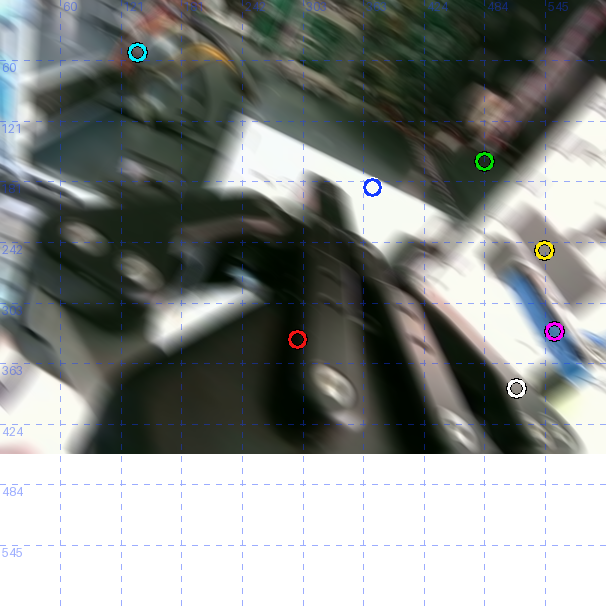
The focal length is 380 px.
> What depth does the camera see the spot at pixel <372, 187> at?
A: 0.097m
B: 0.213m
B
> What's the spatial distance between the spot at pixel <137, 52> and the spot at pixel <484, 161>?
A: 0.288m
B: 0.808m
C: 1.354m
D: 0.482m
A
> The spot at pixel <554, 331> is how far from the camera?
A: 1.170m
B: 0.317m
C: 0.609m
B
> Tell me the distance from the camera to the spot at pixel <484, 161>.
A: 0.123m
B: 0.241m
B
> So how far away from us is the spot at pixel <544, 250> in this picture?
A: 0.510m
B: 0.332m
B
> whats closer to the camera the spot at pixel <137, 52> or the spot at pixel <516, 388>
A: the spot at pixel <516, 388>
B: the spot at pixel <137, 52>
A
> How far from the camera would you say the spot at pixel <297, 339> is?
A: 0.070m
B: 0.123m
A
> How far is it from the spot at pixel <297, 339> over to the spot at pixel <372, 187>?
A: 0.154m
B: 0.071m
A
